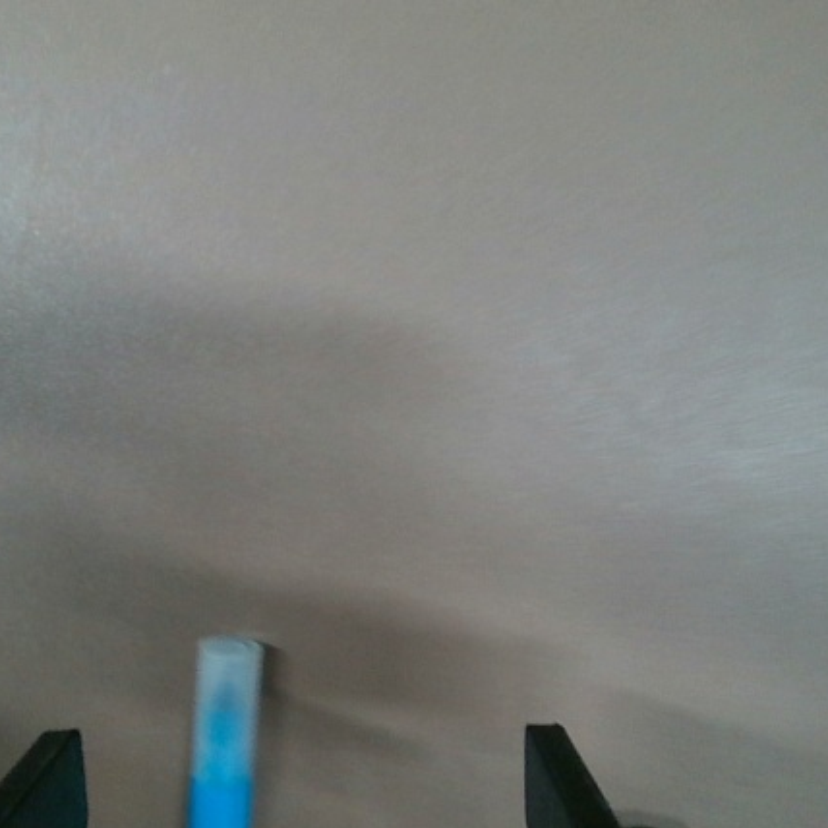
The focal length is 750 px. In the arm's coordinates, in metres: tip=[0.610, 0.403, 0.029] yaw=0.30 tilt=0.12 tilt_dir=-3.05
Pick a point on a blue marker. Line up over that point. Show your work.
Blue marker: pixel (227, 672)
Spot straight below the gripper: (325, 688)
Offset right in the picture: about -0.023 m
Offset up in the picture: about 0.006 m
Picture right, in the arm's axes = (cos(yaw), sin(yaw)) = (cos(0.30), sin(0.30)) = (0.955, 0.296)
Picture up, in the arm's axes = (-sin(yaw), cos(yaw)) = (-0.296, 0.955)
Move = offset right * picture right + offset up * picture up = -0.023 * (0.955, 0.296) + 0.006 * (-0.296, 0.955) = (-0.024, -0.001) m
Target = tip + move = (0.610, 0.403) + (-0.024, -0.001) = (0.586, 0.402) m
Distance to move = sqrt((-0.024)^2 + (-0.001)^2) = 0.024 m
Lined up already (within 0.02 m)? 0.024 >= 0.02, so no
